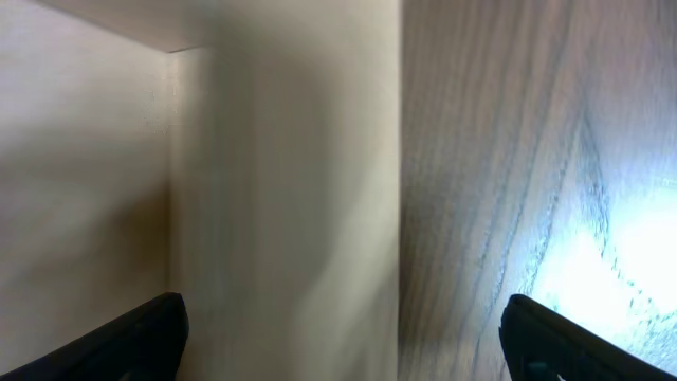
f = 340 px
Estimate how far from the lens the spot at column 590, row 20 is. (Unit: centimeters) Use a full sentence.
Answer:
The distance between the lens and the spot at column 590, row 20 is 13.9 cm.
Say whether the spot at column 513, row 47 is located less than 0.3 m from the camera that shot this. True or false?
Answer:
true
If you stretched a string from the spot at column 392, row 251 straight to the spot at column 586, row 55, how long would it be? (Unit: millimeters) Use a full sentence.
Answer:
The segment joining the spot at column 392, row 251 and the spot at column 586, row 55 has a length of 115 mm.
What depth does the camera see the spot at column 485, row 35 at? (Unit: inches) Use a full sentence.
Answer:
Seen from the camera, the spot at column 485, row 35 lies at a depth of 5.9 in.
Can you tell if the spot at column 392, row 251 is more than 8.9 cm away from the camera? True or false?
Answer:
true
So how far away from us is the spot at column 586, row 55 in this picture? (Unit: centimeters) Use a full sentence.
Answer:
The camera is separated from the spot at column 586, row 55 by 13.9 cm.
